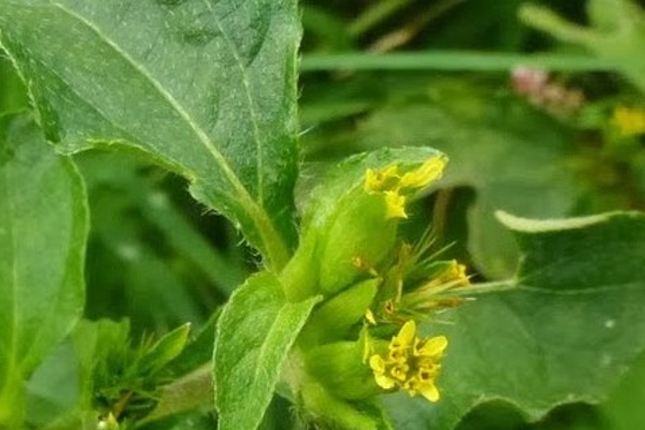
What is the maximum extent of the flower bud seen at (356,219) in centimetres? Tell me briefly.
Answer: Looks like 1.2 centimetres.
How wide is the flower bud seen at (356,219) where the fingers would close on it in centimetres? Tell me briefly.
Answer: Best guess: 0.6 centimetres.
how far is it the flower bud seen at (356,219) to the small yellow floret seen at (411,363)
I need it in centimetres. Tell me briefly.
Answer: roughly 0.9 centimetres
